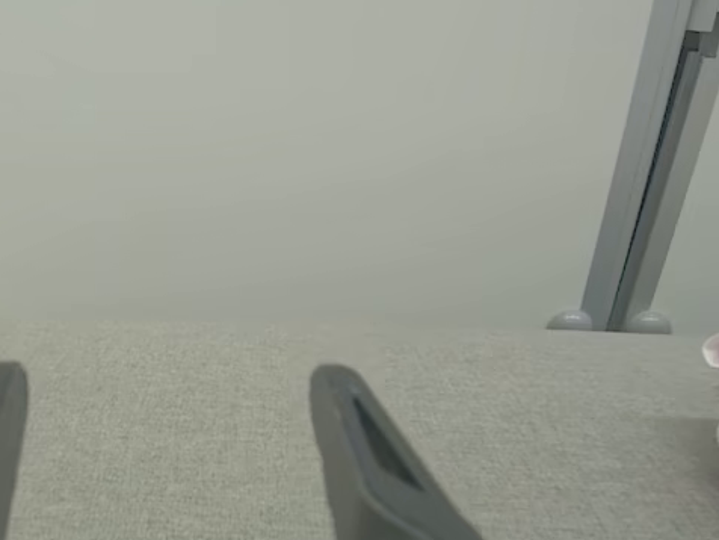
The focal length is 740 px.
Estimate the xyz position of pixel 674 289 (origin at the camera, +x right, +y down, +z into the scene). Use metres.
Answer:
(0.289, 0.022, 0.773)

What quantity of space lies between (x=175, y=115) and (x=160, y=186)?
2.70 inches

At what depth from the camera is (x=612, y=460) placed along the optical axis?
0.32 m

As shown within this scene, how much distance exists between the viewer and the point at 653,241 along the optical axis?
75.1cm

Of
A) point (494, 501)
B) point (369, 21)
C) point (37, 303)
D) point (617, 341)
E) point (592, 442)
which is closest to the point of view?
point (494, 501)

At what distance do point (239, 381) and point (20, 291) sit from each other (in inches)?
18.37

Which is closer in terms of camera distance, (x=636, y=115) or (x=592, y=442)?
(x=592, y=442)

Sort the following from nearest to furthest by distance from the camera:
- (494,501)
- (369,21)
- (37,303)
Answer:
(494,501) < (369,21) < (37,303)

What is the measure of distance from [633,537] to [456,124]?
0.46 metres

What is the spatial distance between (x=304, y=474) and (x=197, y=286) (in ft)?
1.53

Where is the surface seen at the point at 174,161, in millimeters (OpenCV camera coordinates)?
(-170, -102, 681)

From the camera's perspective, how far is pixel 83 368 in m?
0.37

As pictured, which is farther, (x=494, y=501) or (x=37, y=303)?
(x=37, y=303)

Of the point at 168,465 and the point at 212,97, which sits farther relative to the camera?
the point at 212,97

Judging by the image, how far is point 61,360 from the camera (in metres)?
0.37

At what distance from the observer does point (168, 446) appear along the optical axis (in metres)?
0.30

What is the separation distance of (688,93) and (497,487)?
512 mm

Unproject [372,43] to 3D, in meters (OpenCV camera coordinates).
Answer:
(0.008, -0.188, 0.654)

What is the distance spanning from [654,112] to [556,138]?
8.0 cm

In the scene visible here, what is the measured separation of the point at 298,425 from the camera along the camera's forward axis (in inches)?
12.94

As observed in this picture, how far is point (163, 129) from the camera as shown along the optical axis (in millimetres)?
669

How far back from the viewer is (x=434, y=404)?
35.3 centimetres

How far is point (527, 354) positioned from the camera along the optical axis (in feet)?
1.35
